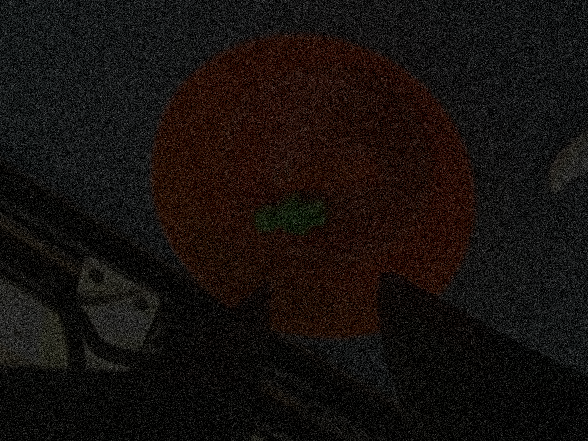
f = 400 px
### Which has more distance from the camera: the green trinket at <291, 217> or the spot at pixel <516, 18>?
green trinket at <291, 217>

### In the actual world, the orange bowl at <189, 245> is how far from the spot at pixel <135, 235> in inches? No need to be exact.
3

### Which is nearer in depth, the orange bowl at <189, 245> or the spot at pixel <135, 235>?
orange bowl at <189, 245>

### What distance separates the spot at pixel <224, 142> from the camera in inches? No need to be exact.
7

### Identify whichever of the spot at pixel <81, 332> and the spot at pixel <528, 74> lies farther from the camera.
spot at pixel <81, 332>

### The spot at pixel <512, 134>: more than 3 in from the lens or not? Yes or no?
yes

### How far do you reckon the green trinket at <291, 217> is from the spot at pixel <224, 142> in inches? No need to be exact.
2

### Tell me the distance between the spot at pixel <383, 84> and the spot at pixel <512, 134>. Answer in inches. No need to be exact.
2

